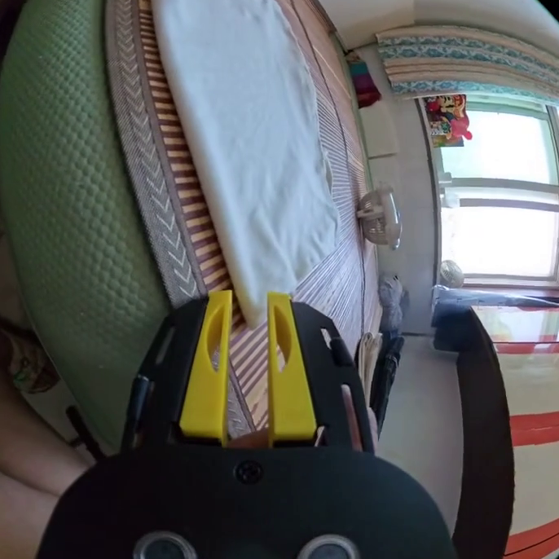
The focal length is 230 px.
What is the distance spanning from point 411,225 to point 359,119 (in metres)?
1.255

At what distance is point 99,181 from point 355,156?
1481 mm

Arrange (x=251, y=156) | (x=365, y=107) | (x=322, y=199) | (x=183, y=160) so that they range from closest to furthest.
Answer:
(x=183, y=160), (x=251, y=156), (x=322, y=199), (x=365, y=107)

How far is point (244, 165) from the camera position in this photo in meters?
0.297

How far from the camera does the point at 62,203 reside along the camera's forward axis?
0.126 metres

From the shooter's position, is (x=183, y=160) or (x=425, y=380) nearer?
(x=183, y=160)

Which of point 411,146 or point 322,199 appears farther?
point 411,146

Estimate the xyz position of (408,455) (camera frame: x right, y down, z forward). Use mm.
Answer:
(1170, 1446, 1442)

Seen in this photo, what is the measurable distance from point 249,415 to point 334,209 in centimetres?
53.2

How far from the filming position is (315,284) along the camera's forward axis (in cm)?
53.5

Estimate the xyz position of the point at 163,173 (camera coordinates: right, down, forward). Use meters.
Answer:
(-0.105, -0.102, 0.184)

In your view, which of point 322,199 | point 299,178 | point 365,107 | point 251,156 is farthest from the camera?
point 365,107

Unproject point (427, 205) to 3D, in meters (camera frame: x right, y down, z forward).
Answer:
(1.647, -0.822, 2.215)

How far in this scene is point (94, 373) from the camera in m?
0.170

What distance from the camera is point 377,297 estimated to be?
6.832 ft

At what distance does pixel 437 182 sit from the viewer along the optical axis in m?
2.082

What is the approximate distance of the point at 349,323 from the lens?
2.917ft

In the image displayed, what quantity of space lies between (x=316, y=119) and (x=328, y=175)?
15.4cm

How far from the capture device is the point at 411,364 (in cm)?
242.5

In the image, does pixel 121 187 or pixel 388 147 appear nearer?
pixel 121 187

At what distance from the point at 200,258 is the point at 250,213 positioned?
0.381 feet

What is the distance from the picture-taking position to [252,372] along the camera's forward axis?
27.9cm

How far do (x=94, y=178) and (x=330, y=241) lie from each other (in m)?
0.513
